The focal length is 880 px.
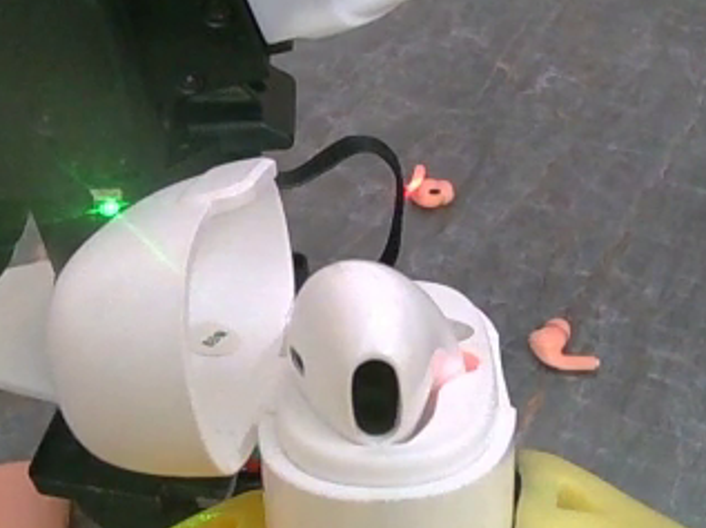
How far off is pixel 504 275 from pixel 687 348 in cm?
9.1

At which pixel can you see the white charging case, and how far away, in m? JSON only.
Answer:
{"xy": [381, 517], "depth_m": 0.063}

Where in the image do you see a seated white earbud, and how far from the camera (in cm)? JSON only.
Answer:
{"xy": [368, 341], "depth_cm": 6.4}

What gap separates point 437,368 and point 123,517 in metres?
0.239

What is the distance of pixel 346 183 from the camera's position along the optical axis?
0.482 meters

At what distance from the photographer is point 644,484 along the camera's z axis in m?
0.360

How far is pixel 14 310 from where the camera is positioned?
298 millimetres

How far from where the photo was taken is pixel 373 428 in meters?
0.064

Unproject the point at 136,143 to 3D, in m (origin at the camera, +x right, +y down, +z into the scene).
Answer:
(-0.042, -0.023, 0.169)

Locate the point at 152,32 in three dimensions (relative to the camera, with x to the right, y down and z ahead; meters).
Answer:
(-0.037, -0.043, 0.161)

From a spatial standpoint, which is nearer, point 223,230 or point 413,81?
point 223,230

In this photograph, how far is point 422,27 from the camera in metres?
0.573

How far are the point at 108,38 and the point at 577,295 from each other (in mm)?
317

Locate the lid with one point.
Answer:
[165, 317]

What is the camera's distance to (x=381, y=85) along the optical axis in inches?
21.13

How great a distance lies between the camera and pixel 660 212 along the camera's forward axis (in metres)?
0.455

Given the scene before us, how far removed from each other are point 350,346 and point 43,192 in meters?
0.133

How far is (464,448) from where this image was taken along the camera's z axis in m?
0.066

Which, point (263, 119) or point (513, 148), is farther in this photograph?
point (513, 148)

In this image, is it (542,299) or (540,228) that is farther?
(540,228)
